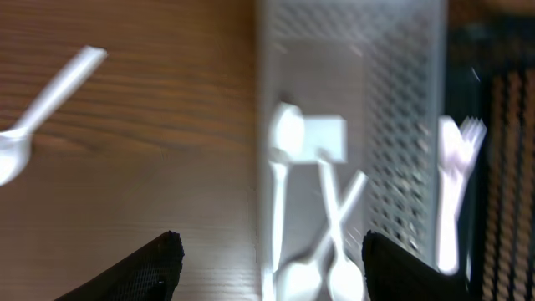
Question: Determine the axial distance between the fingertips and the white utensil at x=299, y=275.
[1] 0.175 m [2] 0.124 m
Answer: [2]

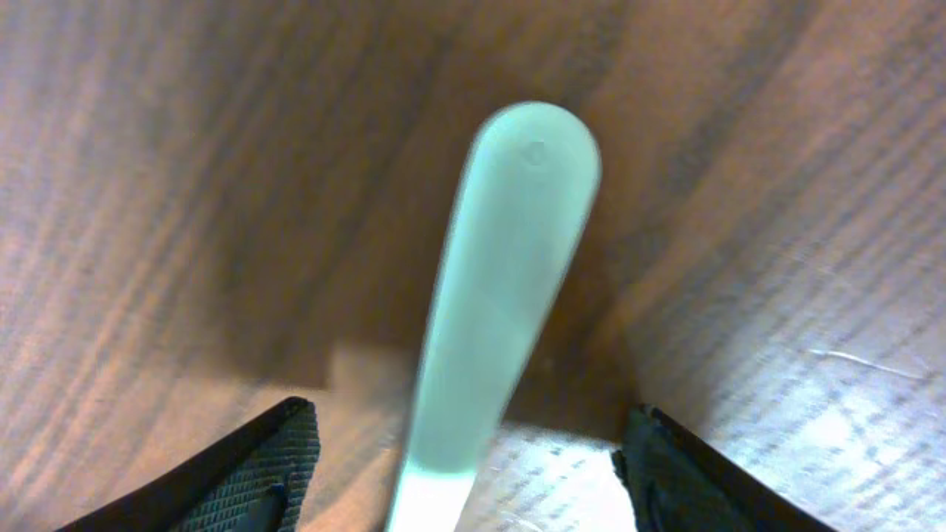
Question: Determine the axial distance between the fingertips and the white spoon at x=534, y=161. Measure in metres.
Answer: 0.016 m

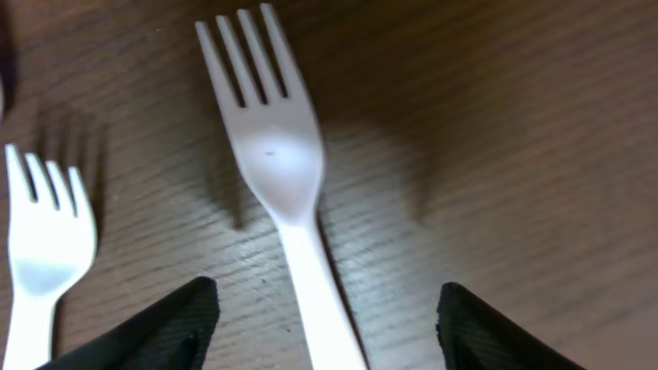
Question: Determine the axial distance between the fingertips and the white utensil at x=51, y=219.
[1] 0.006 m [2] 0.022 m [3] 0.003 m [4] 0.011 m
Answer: [2]

